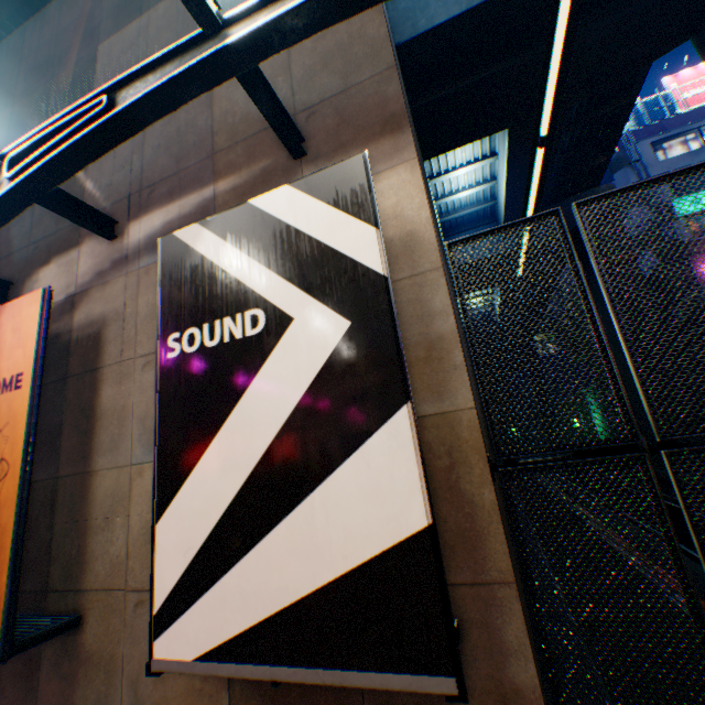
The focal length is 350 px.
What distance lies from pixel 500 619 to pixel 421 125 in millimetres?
12557

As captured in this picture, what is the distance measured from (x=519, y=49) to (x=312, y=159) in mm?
9192

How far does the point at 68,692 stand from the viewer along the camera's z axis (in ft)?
14.3

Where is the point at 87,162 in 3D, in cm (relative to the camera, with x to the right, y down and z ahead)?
(-324, -232, 431)

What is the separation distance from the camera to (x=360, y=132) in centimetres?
461

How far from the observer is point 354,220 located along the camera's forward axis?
3311 mm

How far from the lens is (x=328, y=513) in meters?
2.79

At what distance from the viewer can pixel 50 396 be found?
573cm

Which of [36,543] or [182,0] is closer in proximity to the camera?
[182,0]

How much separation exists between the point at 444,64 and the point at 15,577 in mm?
13953

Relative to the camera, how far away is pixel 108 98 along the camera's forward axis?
13.1 ft

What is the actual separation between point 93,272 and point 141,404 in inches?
110

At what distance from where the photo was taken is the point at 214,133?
5691mm

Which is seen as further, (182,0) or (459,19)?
(459,19)

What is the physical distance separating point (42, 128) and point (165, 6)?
5.00 meters

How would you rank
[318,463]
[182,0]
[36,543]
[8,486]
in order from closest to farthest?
[318,463] → [182,0] → [8,486] → [36,543]

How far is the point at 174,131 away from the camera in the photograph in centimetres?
609

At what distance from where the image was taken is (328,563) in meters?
2.71

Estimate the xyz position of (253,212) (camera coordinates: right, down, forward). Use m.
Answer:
(-1.06, -1.51, 3.80)

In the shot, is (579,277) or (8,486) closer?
(579,277)

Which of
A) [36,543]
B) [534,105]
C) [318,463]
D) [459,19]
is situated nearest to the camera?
[318,463]

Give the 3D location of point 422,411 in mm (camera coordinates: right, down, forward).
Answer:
(705, 594, 3553)

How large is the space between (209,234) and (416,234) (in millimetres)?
2340
